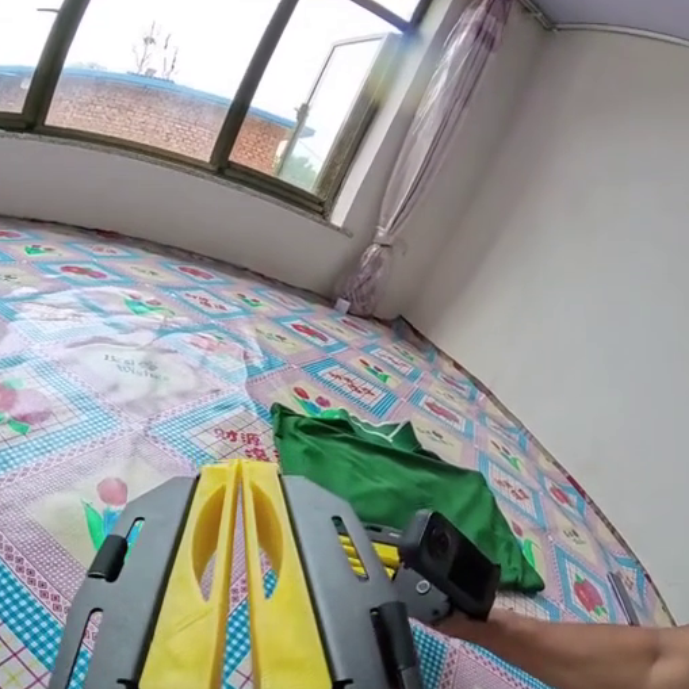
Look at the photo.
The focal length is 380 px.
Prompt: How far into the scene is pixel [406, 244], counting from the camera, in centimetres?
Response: 253.9 centimetres.

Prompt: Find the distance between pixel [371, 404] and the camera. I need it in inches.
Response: 46.9 inches.

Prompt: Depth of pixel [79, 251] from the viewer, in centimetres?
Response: 134.2 centimetres.

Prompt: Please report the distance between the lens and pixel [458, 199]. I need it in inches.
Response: 99.6 inches.

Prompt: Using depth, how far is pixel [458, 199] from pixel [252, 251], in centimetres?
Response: 137.4 centimetres.

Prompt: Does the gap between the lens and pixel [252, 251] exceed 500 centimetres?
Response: No.

